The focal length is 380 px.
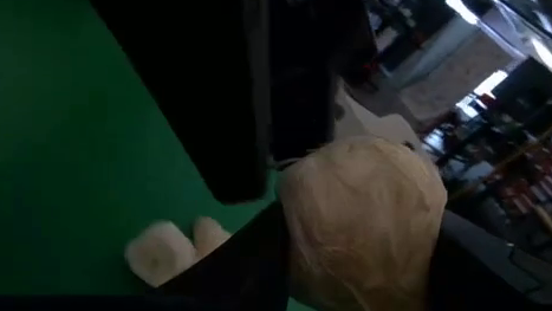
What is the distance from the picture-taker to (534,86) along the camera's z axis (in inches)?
160.85

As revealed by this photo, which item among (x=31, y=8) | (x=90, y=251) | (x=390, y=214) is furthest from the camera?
(x=31, y=8)

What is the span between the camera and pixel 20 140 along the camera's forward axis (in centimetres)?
24.2

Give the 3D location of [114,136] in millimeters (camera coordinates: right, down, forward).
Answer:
(-116, -14, 293)

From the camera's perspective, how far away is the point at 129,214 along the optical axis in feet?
0.840

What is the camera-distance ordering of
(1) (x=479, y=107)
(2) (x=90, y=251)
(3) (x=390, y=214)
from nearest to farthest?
(3) (x=390, y=214), (2) (x=90, y=251), (1) (x=479, y=107)

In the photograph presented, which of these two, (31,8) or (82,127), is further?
(31,8)

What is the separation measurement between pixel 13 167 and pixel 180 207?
10.1cm

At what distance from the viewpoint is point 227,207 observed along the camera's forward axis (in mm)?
322

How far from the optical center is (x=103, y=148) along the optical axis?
0.278m

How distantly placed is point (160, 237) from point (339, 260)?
0.536 feet

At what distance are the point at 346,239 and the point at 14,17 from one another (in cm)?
33.1

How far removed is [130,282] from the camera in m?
0.226

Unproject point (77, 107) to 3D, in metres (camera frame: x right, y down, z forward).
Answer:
(-0.140, -0.035, 0.289)

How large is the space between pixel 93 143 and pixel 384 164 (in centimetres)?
24.2

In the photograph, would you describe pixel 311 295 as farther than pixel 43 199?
No

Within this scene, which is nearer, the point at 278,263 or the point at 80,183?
the point at 278,263

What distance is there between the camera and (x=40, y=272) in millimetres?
200

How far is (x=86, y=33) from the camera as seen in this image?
0.354 meters

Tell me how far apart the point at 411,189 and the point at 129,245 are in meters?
0.188

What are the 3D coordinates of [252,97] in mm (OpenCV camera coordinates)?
(-5, -12, 82)

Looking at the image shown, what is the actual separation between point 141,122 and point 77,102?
1.86 inches

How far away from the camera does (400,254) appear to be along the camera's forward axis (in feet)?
0.266
